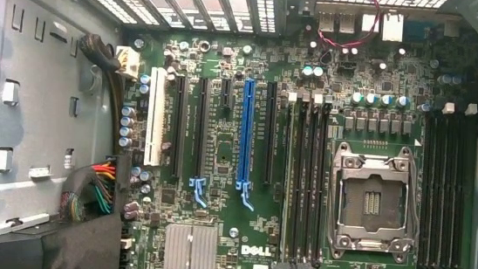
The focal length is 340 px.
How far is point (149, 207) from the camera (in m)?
0.310
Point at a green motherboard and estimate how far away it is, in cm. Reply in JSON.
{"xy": [244, 193], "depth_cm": 29.8}
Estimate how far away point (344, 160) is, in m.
0.305
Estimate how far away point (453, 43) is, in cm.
31.3
